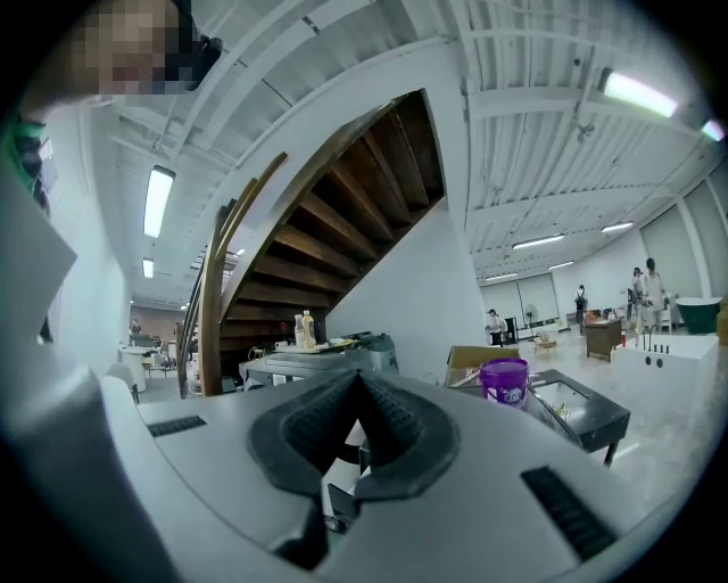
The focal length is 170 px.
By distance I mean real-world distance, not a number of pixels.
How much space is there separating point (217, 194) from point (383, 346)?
208.7cm

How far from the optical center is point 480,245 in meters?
3.366

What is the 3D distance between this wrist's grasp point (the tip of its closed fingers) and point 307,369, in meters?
0.692

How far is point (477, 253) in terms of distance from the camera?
11.827ft

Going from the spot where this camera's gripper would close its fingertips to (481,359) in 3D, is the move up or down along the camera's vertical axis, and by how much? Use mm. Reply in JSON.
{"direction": "down", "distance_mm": 497}

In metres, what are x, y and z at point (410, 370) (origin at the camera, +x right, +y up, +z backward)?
(0.515, -0.908, -1.747)

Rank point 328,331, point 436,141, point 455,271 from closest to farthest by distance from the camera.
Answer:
point 436,141, point 455,271, point 328,331

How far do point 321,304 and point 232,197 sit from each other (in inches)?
58.21

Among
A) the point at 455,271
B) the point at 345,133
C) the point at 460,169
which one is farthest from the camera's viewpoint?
the point at 455,271

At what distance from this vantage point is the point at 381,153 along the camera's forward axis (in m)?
1.076

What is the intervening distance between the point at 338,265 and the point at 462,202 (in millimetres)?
1544

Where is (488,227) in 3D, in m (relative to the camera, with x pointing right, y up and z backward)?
(2.275, 1.103, -2.622)

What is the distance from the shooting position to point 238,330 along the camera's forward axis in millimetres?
1463

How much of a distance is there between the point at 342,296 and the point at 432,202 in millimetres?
1554

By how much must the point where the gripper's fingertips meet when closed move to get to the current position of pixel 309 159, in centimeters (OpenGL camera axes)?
(-32.7, 85.8, -80.4)

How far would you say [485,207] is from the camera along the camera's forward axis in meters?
2.106

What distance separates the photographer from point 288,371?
0.683 meters

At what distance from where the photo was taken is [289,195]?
931mm

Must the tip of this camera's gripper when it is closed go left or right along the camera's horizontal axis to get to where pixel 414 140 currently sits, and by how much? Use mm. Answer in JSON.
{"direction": "right", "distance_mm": 423}

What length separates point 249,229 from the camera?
1.694 m

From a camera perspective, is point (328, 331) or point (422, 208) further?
point (328, 331)

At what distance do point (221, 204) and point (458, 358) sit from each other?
8.376 ft

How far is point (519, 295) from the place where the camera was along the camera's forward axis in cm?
492.8

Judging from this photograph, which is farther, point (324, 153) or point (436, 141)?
point (436, 141)

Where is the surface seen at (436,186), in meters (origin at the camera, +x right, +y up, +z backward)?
(0.814, 1.134, -1.669)

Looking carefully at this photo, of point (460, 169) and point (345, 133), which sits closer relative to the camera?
point (345, 133)

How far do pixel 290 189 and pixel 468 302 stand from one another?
1.892 m
